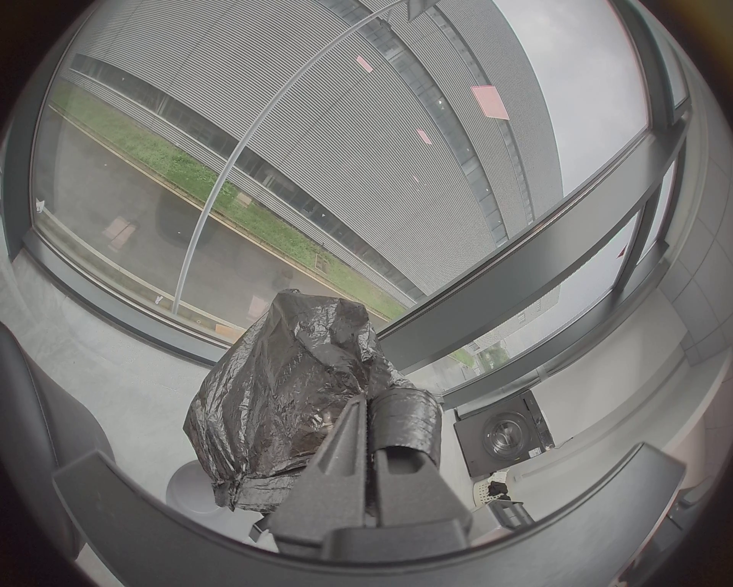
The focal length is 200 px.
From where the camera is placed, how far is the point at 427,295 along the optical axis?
628 mm

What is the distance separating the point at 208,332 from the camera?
0.553m

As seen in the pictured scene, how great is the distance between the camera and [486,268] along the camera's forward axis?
1.754 ft

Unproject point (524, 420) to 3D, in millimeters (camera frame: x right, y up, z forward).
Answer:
(1355, -1083, 1216)

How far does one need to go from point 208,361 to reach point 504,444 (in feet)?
7.193

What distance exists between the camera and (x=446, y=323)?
55.8 cm

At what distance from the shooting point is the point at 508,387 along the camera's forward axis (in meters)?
1.492

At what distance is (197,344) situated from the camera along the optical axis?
0.526m

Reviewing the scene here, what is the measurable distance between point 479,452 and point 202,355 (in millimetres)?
2153

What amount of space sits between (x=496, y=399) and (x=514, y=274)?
5.629ft

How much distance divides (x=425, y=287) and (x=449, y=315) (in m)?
0.115

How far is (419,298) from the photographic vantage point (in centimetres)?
63.1

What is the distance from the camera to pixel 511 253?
492 mm

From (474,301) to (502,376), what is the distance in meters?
1.392

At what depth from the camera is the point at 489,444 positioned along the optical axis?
131.8 centimetres

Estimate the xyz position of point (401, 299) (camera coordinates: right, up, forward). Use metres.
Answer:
(0.110, -0.014, 0.629)

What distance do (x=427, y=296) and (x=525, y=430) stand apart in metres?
1.713

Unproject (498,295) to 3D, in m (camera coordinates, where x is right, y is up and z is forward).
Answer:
(0.361, -0.004, 0.479)
